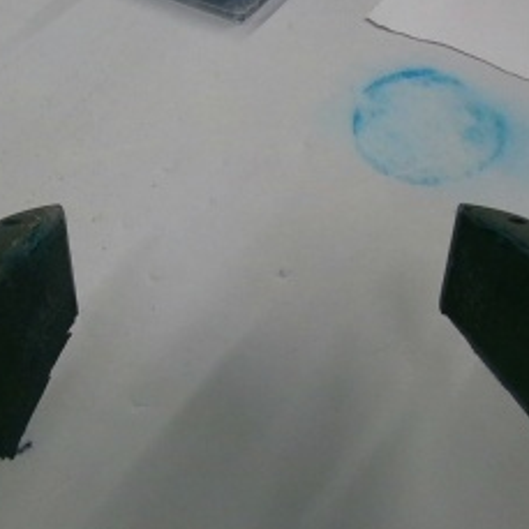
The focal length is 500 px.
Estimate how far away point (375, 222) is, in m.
0.141
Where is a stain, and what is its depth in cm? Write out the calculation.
Pixel: (428, 130)
Endpoints: (352, 125), (507, 125)
Size in the image = 507 - 352 = 155 px
Physical size ~ 4.6 cm
Depth = focal length * physical size / size in the image = 500 * 4.6 / 155 = 14.8 cm
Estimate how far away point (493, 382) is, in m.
0.115
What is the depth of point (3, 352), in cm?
7.5
